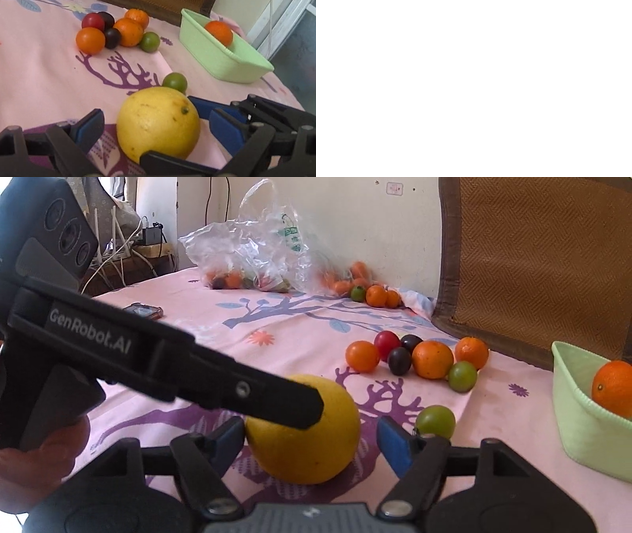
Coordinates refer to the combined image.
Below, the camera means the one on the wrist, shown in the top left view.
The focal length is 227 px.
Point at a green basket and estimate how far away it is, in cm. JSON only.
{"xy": [218, 58], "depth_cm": 34.2}
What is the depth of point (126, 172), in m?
0.148
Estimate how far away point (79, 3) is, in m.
0.343
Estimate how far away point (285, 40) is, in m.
0.685
